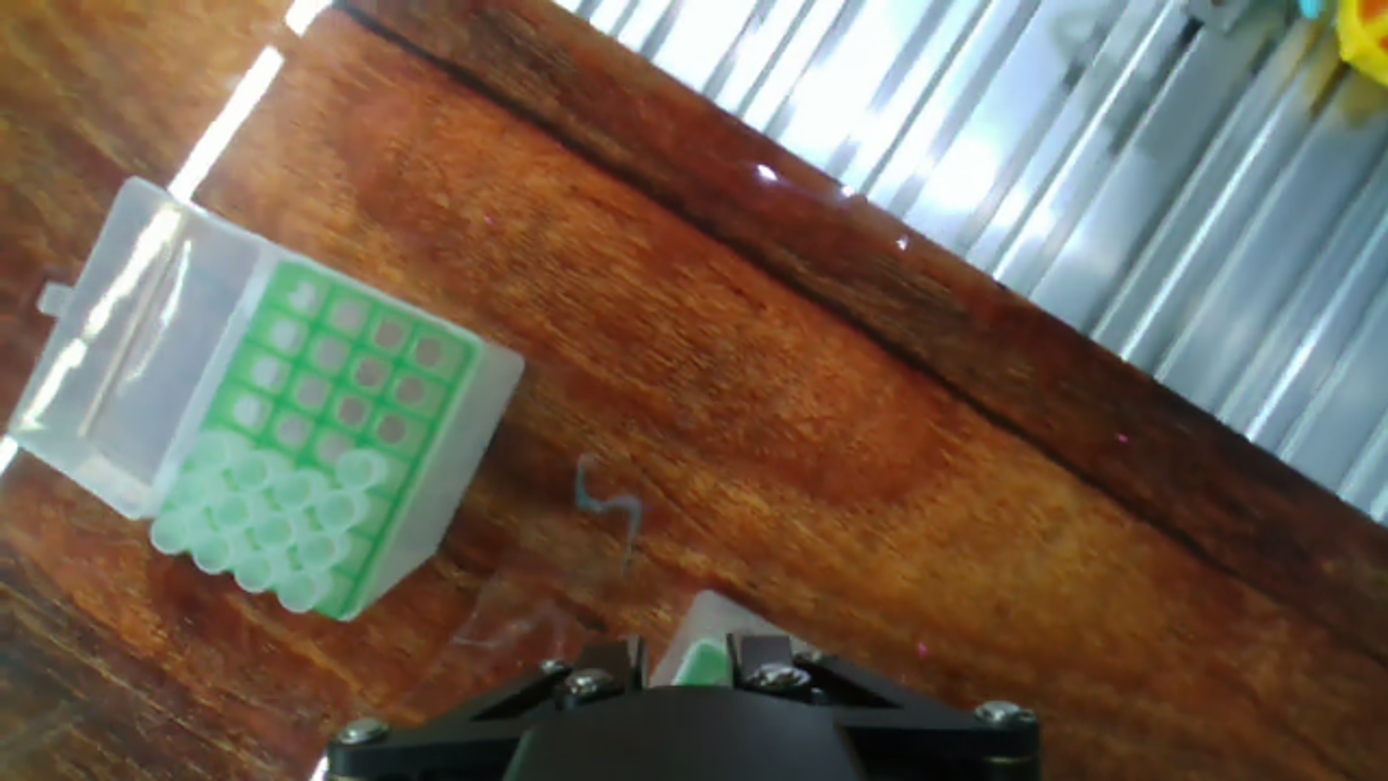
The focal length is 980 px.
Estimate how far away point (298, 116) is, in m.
0.525
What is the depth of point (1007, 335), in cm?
52.4
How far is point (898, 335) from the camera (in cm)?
52.4
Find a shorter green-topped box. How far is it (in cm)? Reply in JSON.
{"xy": [335, 400], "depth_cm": 38.6}
